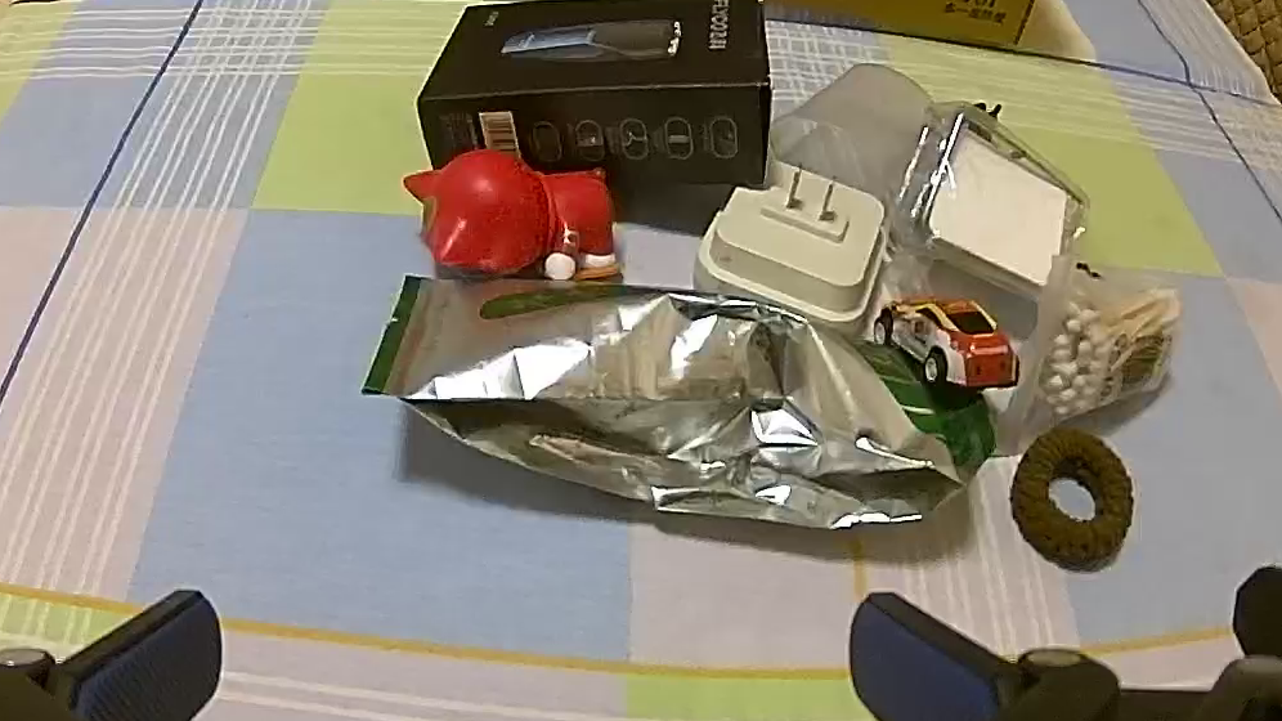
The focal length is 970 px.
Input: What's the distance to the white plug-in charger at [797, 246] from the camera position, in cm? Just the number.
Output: 31
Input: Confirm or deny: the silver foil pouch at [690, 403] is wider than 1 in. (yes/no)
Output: yes
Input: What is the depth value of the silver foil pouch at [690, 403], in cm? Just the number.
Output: 27
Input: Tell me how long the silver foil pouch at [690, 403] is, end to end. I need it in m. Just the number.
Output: 0.18
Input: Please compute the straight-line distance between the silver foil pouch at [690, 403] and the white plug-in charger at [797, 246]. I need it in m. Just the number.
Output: 0.08
